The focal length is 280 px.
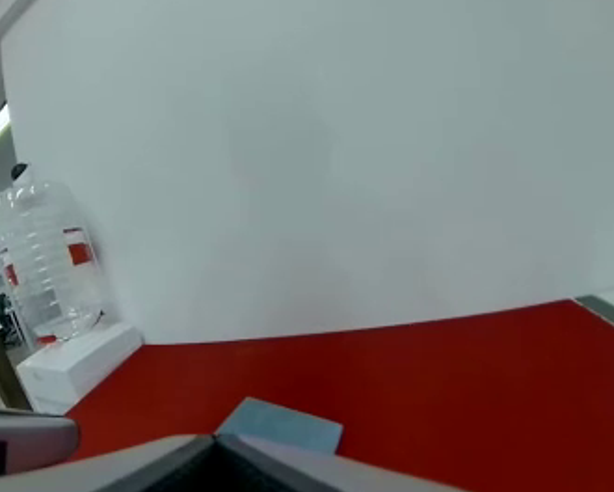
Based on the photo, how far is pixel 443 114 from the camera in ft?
1.926

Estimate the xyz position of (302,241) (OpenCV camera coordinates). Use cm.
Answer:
(-1.0, -1.1, 64.3)

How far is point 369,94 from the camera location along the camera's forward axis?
0.592 m

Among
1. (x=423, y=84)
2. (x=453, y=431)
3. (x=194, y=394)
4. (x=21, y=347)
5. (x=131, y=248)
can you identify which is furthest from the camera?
(x=21, y=347)

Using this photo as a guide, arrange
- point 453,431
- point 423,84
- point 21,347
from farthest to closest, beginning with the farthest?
point 21,347 → point 423,84 → point 453,431

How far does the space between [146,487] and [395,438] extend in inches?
14.63

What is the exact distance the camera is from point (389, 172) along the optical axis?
2.004 ft

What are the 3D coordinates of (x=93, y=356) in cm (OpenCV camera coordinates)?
(-51.9, 27.0, 52.5)

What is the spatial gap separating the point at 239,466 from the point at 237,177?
618mm

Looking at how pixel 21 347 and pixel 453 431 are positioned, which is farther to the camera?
pixel 21 347

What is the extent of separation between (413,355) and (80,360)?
74.0cm

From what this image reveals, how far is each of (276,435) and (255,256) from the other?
41.2cm

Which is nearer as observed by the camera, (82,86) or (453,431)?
(453,431)

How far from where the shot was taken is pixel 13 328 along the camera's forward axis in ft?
9.874

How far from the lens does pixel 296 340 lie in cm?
65.1

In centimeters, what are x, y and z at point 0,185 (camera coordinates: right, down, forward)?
(-437.2, -119.1, 261.9)

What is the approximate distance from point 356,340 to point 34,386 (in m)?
0.868

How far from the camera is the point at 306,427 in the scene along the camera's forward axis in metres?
0.339

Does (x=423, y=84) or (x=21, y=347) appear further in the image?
(x=21, y=347)

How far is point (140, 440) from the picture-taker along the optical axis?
0.330 meters

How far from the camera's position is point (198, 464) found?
0.075 m

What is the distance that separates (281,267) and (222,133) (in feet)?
1.110

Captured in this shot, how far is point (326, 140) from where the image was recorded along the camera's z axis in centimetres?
61.1
